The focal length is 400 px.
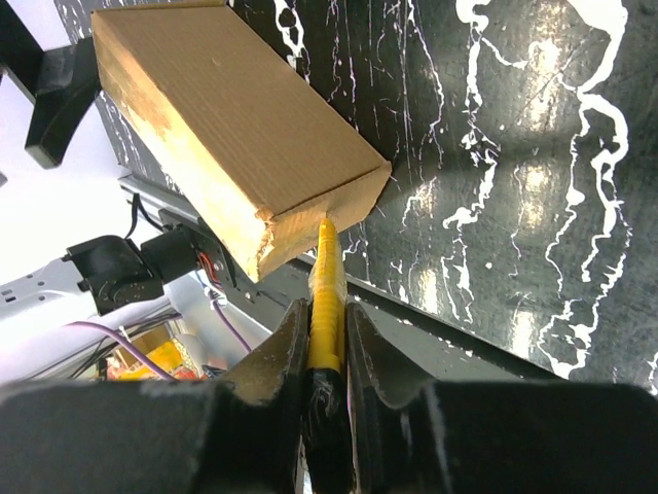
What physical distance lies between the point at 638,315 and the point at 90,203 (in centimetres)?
82.4

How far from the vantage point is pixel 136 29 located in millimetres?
234

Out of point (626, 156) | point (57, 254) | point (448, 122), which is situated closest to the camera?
point (626, 156)

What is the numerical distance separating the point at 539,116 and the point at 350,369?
13.9 cm

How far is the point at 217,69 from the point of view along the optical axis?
235mm

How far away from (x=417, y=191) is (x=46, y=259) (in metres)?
0.757

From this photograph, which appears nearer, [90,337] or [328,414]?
[328,414]

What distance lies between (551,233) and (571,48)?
0.253ft

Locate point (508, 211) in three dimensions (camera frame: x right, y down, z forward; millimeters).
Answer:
(85, -19, 196)

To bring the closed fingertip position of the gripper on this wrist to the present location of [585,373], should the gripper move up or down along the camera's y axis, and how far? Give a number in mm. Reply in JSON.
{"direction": "down", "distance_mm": 42}

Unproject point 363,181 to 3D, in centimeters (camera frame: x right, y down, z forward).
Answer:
(1.7, -3.9, 22.6)

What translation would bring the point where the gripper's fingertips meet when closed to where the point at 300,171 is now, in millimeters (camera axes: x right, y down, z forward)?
(-15, -61, 60)

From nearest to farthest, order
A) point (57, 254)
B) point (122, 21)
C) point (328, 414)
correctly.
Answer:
point (328, 414), point (122, 21), point (57, 254)

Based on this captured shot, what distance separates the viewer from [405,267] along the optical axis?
0.268 m

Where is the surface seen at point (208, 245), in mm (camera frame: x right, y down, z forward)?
(-157, -7, 507)

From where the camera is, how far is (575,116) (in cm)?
15.7

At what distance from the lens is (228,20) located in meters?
0.269

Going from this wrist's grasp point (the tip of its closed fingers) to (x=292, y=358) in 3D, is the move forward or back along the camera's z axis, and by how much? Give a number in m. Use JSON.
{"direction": "back", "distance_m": 0.063}

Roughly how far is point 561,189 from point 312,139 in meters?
0.128

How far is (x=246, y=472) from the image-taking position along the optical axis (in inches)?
1.94

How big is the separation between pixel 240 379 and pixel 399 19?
0.188 meters

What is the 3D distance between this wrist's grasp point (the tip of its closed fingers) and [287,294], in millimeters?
275

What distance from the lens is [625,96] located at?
0.142 m

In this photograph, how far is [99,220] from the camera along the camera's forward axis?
0.763 meters

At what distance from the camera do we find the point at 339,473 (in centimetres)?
8.8

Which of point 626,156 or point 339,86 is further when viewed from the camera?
point 339,86
